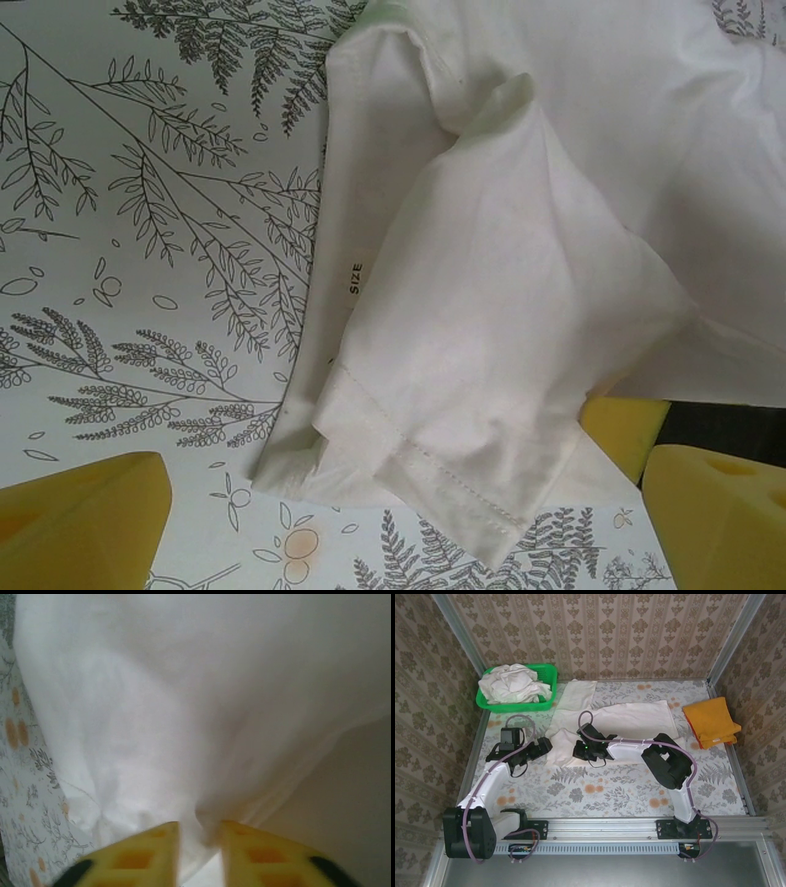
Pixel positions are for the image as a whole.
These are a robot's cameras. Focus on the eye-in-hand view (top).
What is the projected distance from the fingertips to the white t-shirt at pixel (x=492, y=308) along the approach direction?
~10.9 cm
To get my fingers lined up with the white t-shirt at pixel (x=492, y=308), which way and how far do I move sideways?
right 3.7 cm
